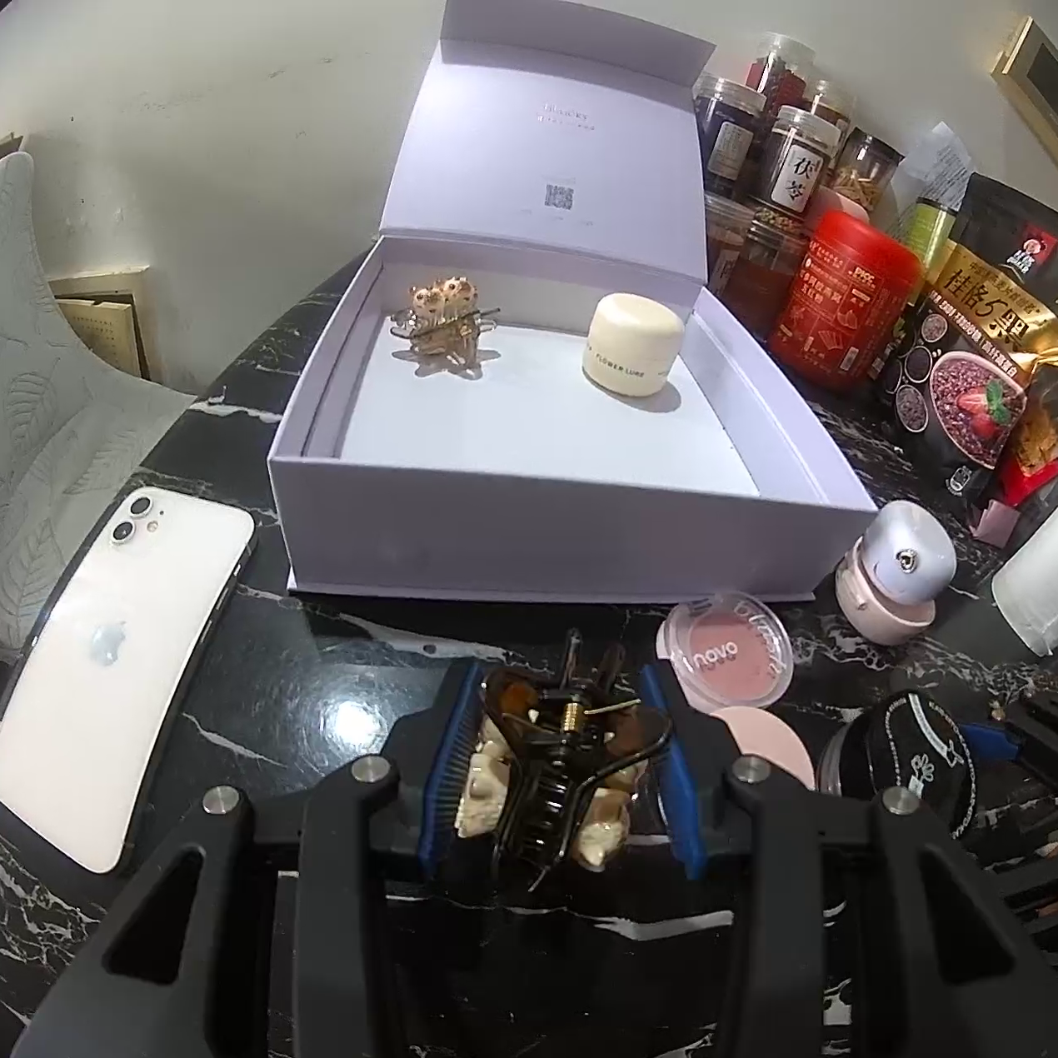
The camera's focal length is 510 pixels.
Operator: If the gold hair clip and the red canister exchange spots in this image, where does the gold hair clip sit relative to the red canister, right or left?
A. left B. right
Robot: B
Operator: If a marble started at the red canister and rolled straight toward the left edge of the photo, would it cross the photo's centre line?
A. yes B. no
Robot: A
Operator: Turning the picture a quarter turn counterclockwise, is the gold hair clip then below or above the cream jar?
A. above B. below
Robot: B
